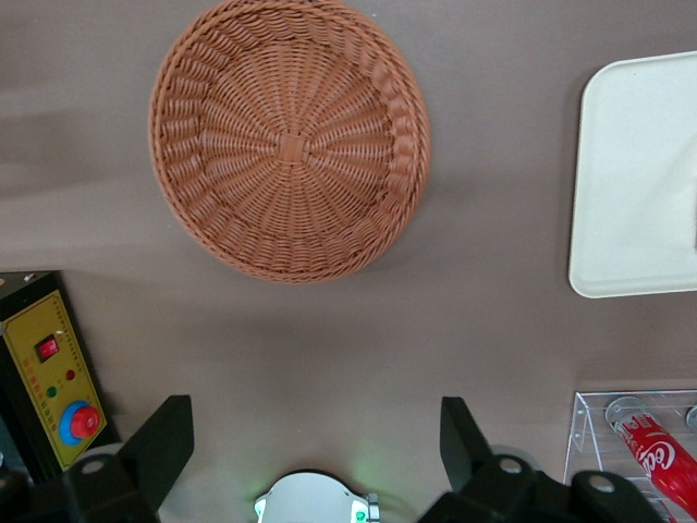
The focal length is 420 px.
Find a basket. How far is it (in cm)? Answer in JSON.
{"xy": [291, 147], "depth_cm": 47.7}
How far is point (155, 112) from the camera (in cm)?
42.9
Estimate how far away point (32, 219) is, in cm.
54.5
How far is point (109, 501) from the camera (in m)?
0.087
